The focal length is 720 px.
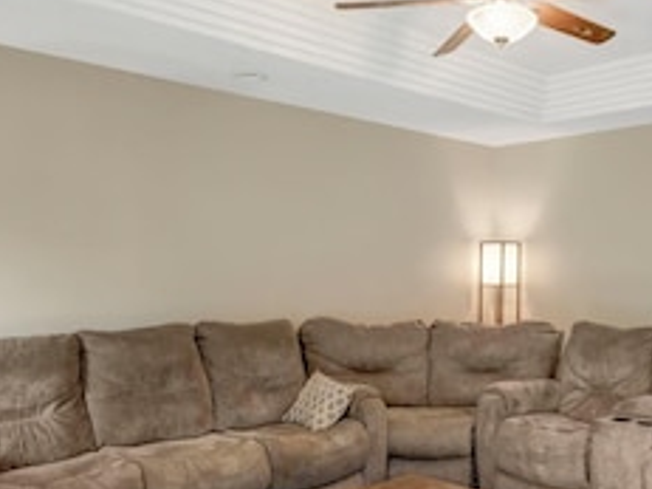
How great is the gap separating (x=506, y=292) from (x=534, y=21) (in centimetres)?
362

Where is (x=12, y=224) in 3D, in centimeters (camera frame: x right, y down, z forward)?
(-150, -9, 409)

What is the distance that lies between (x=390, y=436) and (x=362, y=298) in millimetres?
1417

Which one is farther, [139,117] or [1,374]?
[139,117]

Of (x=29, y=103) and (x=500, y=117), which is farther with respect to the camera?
(x=500, y=117)

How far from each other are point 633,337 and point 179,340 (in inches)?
104

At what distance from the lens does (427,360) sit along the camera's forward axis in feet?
15.8

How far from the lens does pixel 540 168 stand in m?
5.92

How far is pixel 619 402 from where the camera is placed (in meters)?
3.92

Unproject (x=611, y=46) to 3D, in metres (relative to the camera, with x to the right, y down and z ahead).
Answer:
(1.83, -1.26, 4.34)

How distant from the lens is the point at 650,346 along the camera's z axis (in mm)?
4073

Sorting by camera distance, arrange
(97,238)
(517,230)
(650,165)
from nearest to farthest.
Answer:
(97,238) < (650,165) < (517,230)

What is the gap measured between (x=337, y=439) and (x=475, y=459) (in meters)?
0.89

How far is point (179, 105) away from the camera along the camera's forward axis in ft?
15.1

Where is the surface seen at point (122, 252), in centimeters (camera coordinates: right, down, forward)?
(-106, 5, 439)

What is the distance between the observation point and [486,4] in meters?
2.75

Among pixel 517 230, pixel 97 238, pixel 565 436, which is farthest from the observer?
pixel 517 230

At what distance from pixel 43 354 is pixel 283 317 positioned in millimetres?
1591

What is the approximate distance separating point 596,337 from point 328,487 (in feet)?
6.17

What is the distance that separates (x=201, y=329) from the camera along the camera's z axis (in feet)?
14.0

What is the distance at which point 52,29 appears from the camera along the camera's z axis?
3.74m

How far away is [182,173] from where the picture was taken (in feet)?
15.1
